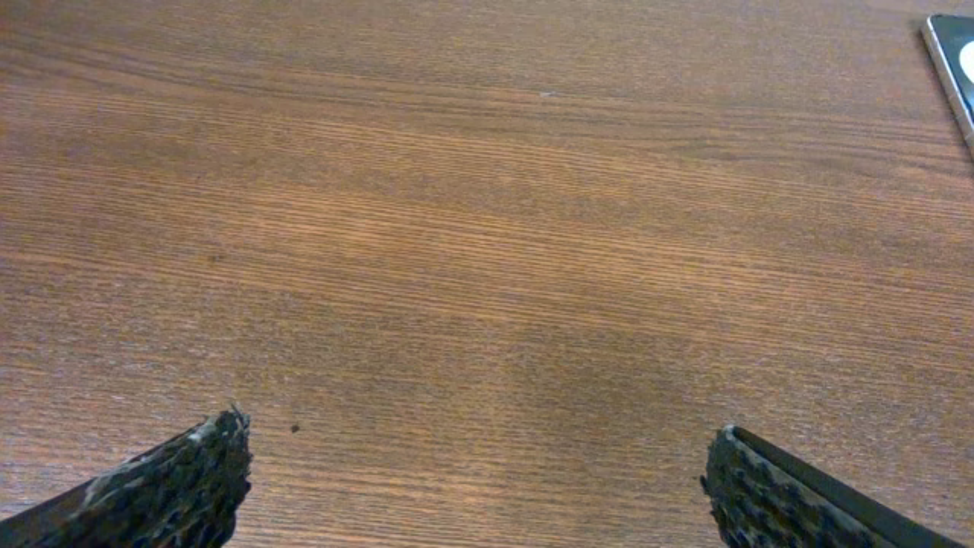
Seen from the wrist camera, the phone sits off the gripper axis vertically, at 74 millimetres up.
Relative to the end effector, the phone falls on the right.
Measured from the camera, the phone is 297 millimetres away.
